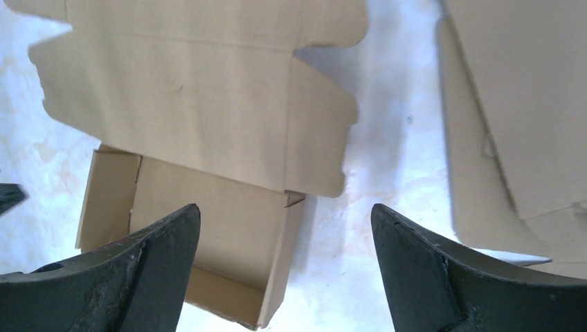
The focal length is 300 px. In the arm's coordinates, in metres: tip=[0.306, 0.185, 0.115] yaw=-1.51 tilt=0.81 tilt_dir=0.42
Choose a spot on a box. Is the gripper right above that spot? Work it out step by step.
Box: pixel (549, 234)
Going straight down, the gripper lands at: (314, 189)
Offset right in the image ≈ 0.146 m
Offset up in the image ≈ -0.027 m
Image right, in the arm's axes = (cos(yaw), sin(yaw)) = (cos(-1.51), sin(-1.51)) = (0.061, -0.998)
Image up, in the arm's axes = (-sin(yaw), cos(yaw)) = (0.998, 0.061)
Move = offset right × image right + offset up × image up = 0.146 × (0.061, -0.998) + (-0.027) × (0.998, 0.061) = (-0.018, -0.147) m
Goal = tip + move = (0.306, 0.185) + (-0.018, -0.147) = (0.288, 0.038) m
Distance to move = √((-0.018)² + (-0.147)²) = 0.148 m
Lined up (within 0.02 m)? 0.148 ≥ 0.02, so no
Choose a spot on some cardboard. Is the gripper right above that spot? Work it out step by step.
Cardboard: pixel (182, 67)
Going straight down, the gripper lands at: (314, 189)
Offset right in the image ≈ -0.085 m
Offset up in the image ≈ 0.080 m
Image right, in the arm's axes = (cos(yaw), sin(yaw)) = (cos(-1.51), sin(-1.51)) = (0.061, -0.998)
Image up, in the arm's axes = (-sin(yaw), cos(yaw)) = (0.998, 0.061)
Move = offset right × image right + offset up × image up = -0.085 × (0.061, -0.998) + 0.080 × (0.998, 0.061) = (0.075, 0.090) m
Goal = tip + move = (0.306, 0.185) + (0.075, 0.090) = (0.381, 0.275) m
Distance to move = √(0.075² + 0.090²) = 0.117 m
Lined up (within 0.02 m)? 0.117 ≥ 0.02, so no
